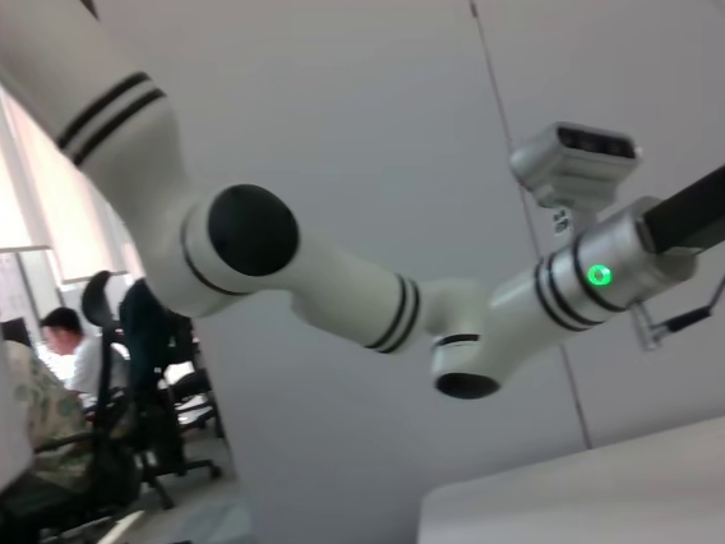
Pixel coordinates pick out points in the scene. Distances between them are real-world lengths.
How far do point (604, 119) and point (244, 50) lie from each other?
38.7 centimetres

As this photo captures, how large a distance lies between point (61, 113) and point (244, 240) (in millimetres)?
131

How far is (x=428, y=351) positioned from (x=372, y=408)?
3.62 inches

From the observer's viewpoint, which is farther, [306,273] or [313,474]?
[313,474]

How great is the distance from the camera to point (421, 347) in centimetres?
86.9

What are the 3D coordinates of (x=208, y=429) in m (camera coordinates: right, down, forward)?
(-1.085, 1.116, 5.501)

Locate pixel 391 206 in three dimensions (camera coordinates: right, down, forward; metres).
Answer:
(0.031, -0.071, 0.836)

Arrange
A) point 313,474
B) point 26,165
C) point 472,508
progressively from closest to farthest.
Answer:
1. point 472,508
2. point 313,474
3. point 26,165

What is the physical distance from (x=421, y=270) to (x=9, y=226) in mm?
4802

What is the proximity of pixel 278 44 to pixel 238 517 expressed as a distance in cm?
308.4

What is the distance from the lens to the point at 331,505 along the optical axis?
2.942ft

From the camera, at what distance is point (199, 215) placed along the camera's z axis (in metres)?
0.49

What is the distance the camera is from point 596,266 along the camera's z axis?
51.4 cm

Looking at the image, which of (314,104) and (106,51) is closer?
(106,51)

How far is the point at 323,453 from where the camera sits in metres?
0.89

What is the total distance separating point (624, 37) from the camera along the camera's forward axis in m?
0.80

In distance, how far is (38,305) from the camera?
503.6cm

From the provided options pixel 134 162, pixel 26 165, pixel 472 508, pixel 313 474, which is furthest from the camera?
pixel 26 165

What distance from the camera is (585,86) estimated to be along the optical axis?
80.9 cm

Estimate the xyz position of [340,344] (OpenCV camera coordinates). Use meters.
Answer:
(-0.025, 0.082, 0.877)

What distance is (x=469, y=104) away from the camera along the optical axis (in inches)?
32.26

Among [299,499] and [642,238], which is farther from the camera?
[299,499]

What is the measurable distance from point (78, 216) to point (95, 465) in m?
2.50
